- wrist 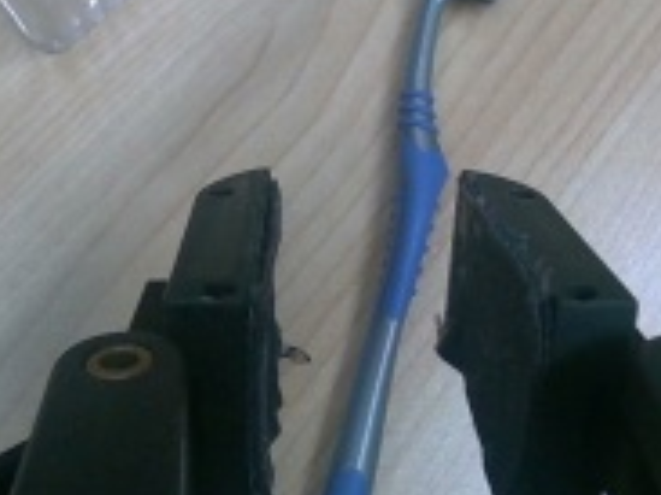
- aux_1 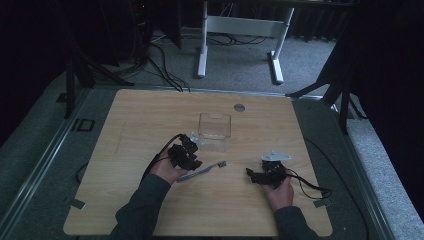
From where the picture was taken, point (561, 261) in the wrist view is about 8.3 cm away.
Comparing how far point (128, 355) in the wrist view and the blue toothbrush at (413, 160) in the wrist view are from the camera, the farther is the blue toothbrush at (413, 160) in the wrist view.
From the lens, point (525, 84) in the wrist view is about 18.4 cm away.
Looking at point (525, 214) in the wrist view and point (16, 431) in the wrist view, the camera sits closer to point (525, 214) in the wrist view.
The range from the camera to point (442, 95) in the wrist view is 18.1 cm.
